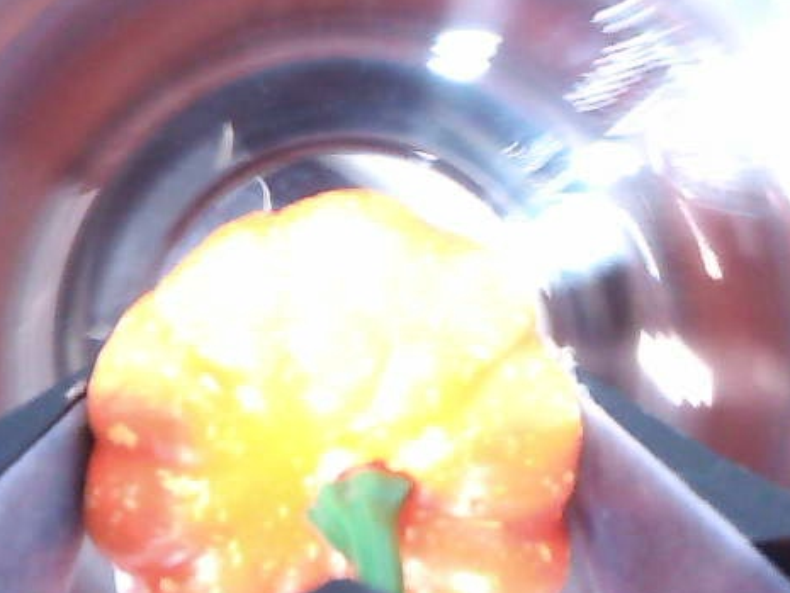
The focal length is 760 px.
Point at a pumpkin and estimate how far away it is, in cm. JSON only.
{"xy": [333, 408], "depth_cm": 9.8}
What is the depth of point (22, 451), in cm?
9.5
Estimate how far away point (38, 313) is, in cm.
21.1
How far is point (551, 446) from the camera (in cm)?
10.5
